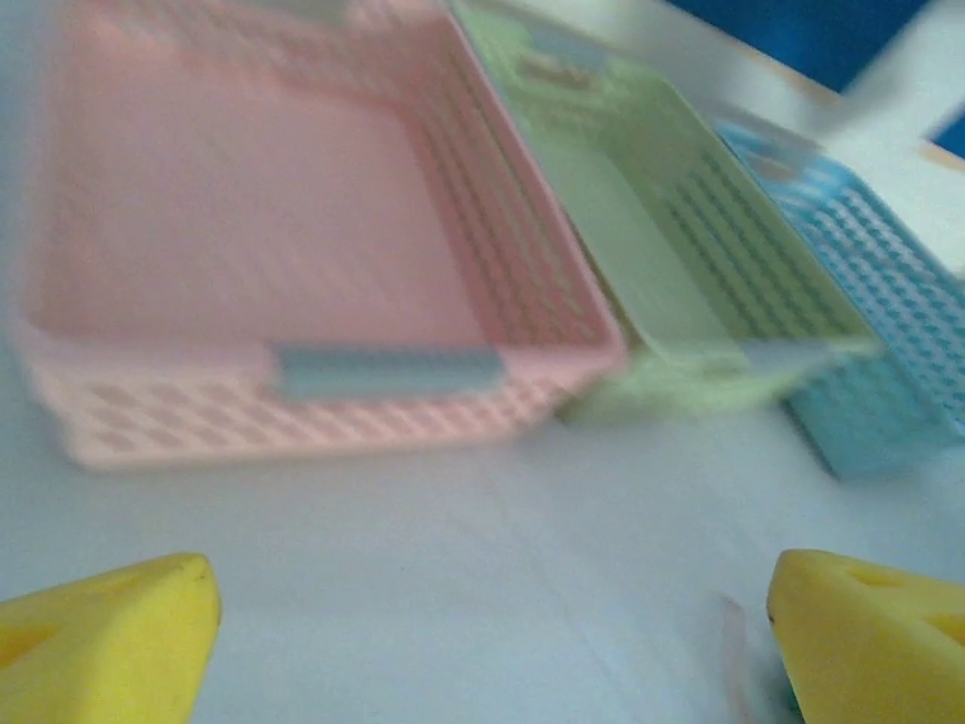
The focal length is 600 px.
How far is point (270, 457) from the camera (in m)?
0.239
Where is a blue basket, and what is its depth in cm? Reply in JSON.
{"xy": [882, 414], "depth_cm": 36.5}
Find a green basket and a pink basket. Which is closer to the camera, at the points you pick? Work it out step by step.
Green basket: at (726, 302), depth ~ 44.9 cm
Pink basket: at (257, 181), depth ~ 32.9 cm
Comparison: 32.9 < 44.9
Closer to the camera: pink basket
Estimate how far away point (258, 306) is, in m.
0.279
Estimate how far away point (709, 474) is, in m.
0.350
